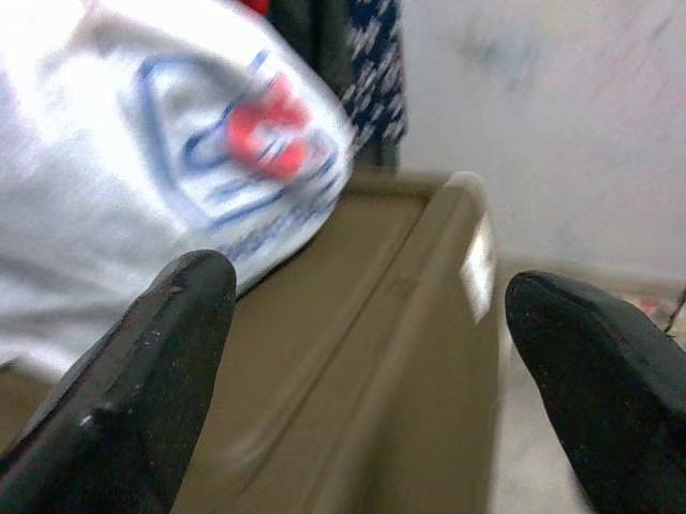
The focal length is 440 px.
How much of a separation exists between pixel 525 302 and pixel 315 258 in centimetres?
22.6

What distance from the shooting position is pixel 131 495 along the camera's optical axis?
0.060 meters

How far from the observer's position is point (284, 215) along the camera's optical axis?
0.301 meters

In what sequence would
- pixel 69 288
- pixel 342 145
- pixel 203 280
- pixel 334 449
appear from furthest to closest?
pixel 342 145, pixel 69 288, pixel 334 449, pixel 203 280

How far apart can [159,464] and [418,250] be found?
250 millimetres

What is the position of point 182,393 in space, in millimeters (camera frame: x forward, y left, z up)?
(71, 26, -23)

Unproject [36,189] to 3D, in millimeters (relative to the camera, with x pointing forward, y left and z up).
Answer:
(192, 135, 29)

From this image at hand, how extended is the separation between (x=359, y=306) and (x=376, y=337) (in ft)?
0.104

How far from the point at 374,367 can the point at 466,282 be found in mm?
136

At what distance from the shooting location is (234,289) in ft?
0.340

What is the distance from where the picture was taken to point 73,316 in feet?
0.701

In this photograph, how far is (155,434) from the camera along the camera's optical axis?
63 mm

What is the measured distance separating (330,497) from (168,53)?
0.219 metres

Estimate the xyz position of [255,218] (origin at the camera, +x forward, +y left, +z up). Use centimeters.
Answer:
(27.6, 5.6, 2.3)

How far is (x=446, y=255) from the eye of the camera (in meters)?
0.291

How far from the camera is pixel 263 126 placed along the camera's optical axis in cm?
27.0

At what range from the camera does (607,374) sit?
68mm

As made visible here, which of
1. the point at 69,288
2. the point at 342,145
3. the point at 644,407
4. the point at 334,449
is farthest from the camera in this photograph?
the point at 342,145

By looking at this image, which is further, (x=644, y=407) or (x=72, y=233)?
(x=72, y=233)

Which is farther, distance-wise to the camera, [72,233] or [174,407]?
[72,233]

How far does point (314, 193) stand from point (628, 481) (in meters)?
0.272

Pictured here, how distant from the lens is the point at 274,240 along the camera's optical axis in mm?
297

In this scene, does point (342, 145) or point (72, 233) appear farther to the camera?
point (342, 145)
